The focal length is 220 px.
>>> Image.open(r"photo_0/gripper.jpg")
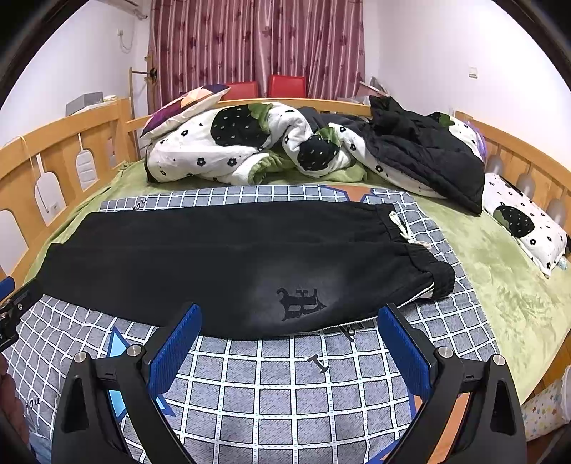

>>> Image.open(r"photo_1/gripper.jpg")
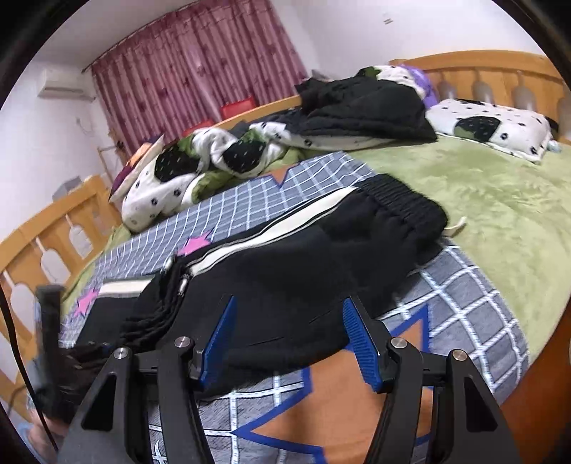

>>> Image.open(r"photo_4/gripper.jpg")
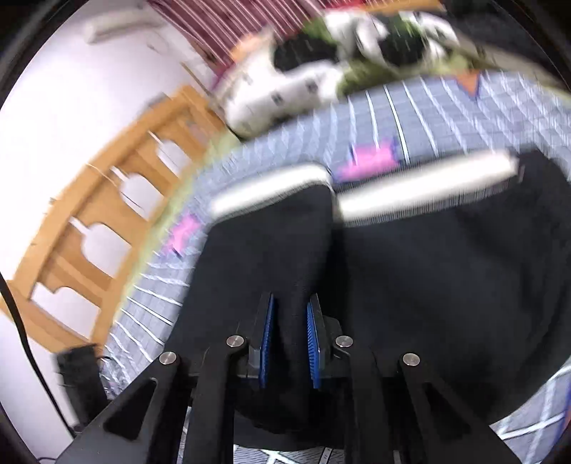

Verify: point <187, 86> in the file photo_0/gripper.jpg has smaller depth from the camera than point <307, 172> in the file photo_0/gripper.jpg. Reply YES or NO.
NO
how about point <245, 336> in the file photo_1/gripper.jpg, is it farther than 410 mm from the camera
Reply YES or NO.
NO
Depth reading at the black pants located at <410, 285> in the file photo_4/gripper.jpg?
137 mm
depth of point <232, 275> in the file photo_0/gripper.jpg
331 mm
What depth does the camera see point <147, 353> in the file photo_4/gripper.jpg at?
294 mm
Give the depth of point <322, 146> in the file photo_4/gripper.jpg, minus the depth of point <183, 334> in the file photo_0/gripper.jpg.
295 mm
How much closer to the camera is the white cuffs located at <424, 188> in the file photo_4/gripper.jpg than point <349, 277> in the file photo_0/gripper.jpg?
168 mm
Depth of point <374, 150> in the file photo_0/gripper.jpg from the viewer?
640 mm
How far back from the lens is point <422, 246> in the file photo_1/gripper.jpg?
191 mm
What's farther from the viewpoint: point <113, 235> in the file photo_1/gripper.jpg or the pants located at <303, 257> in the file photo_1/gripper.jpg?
point <113, 235> in the file photo_1/gripper.jpg
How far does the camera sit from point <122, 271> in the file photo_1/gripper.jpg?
502 mm
